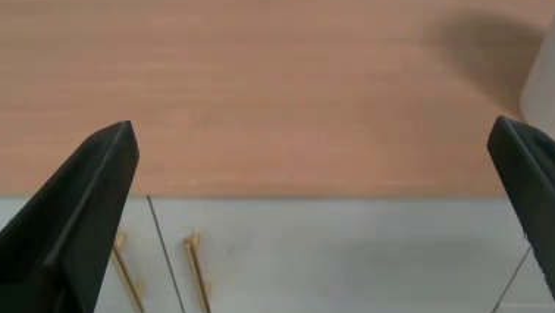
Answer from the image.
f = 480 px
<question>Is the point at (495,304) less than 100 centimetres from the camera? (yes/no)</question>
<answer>Yes.</answer>
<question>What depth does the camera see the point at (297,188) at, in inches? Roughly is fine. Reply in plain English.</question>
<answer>The point at (297,188) sits 17 inches from the camera.</answer>
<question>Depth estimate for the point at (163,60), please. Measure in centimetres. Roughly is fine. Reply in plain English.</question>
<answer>The point at (163,60) sits 59 centimetres from the camera.</answer>
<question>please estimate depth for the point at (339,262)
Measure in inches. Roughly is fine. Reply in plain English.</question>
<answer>The distance from the camera to the point at (339,262) is 21 inches.</answer>
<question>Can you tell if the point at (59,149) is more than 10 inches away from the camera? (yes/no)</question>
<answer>Yes.</answer>
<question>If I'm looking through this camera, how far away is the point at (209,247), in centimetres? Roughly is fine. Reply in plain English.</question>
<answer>The point at (209,247) has a depth from the camera of 52 centimetres.</answer>
